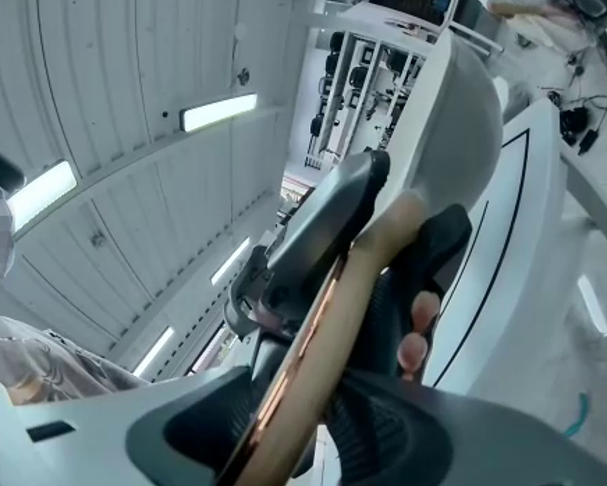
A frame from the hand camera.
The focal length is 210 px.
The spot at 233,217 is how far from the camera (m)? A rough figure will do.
Roughly 3.8 m.
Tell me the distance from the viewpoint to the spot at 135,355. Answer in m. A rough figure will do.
It's about 2.3 m away.
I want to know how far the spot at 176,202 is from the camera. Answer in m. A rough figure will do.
Depth: 2.3 m.
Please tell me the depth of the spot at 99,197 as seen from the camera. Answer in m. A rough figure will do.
Somewhere near 1.3 m.
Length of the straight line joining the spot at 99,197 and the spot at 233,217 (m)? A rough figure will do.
That's roughly 2.5 m.
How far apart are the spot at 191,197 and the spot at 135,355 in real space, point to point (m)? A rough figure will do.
2.5 m or so.
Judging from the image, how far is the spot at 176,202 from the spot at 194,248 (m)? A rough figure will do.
About 0.9 m apart.
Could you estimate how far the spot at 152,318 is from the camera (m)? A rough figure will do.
I'd estimate 2.3 m.
